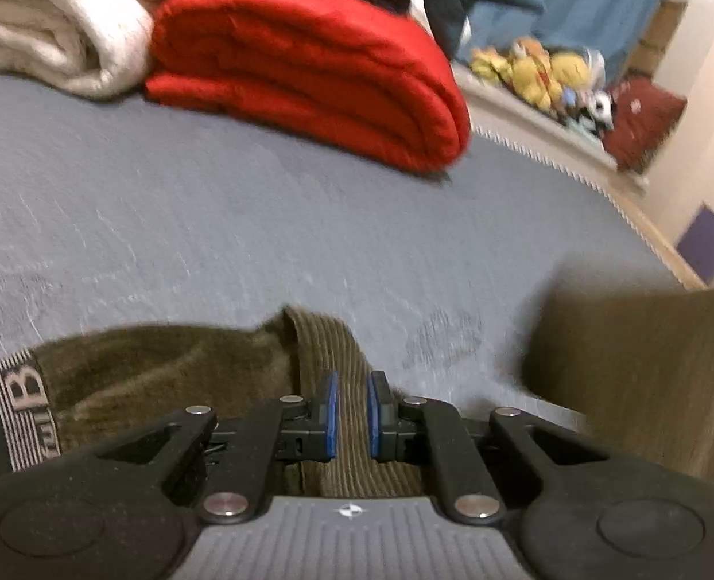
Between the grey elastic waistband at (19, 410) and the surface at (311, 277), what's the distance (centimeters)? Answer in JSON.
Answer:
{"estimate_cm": 30.8}
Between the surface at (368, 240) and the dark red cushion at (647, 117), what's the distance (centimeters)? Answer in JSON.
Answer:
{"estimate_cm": 137.0}
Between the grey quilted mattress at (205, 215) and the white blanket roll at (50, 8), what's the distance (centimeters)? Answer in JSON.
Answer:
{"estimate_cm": 50.8}
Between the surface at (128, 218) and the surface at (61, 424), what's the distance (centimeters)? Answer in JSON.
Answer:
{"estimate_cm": 26.0}
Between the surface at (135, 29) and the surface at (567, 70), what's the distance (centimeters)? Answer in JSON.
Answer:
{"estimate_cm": 140.5}
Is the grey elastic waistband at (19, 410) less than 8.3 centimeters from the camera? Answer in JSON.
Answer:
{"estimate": false}
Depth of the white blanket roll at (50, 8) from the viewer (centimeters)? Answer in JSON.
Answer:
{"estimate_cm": 45.6}
